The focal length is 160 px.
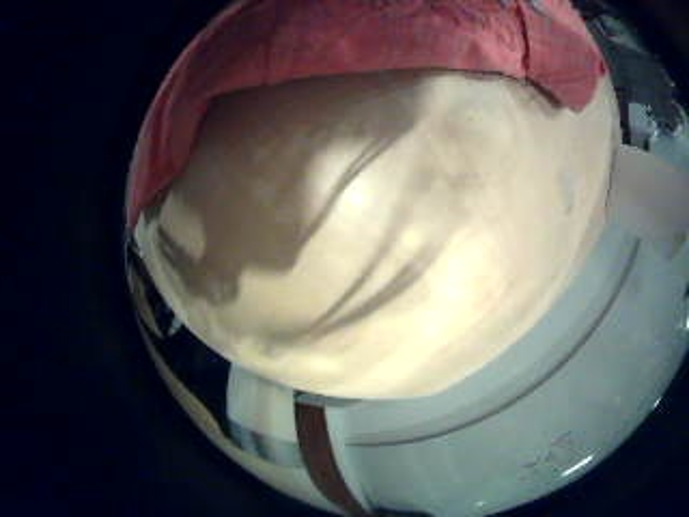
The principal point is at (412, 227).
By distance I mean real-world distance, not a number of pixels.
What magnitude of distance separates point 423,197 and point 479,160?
0.032m

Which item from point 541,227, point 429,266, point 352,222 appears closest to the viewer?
point 352,222

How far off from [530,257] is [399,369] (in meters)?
0.168

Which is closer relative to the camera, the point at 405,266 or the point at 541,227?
the point at 405,266

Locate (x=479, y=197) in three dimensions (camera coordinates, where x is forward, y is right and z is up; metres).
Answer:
(0.076, 0.033, 0.015)

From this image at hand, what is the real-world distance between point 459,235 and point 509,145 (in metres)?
0.054

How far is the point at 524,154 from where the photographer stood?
74mm

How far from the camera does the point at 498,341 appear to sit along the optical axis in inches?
7.76

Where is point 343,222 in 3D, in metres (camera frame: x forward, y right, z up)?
(0.060, -0.027, 0.002)

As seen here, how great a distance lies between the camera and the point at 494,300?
0.125 metres

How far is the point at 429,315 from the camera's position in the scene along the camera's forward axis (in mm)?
102

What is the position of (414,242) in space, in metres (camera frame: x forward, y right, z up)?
(0.074, 0.001, -0.007)

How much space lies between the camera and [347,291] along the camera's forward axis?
0.074m

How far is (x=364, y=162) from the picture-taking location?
0.054m

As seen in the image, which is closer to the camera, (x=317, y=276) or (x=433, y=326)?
(x=317, y=276)

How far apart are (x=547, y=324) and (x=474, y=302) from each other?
458mm

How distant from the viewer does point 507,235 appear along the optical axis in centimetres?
9.5

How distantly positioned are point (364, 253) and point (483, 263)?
73mm

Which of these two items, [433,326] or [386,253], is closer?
[386,253]

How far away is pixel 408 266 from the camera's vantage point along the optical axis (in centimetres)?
7.9

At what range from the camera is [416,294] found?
89 mm

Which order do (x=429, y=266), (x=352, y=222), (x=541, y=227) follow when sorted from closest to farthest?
(x=352, y=222)
(x=429, y=266)
(x=541, y=227)
